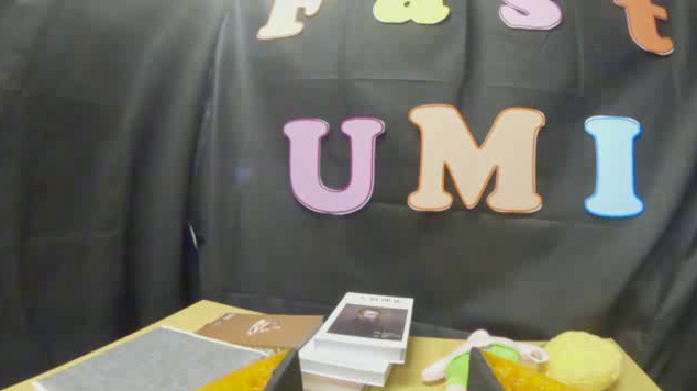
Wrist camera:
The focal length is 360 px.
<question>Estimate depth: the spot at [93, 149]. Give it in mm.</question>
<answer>794</answer>
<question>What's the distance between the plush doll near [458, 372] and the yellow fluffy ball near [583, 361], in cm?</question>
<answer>23.0</answer>
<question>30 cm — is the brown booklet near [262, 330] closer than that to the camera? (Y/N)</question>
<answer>N</answer>
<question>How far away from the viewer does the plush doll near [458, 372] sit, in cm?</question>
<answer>52.2</answer>
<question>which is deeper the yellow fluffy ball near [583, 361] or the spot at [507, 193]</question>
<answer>spot at [507, 193]</answer>
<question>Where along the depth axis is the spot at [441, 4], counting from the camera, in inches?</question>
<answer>37.1</answer>
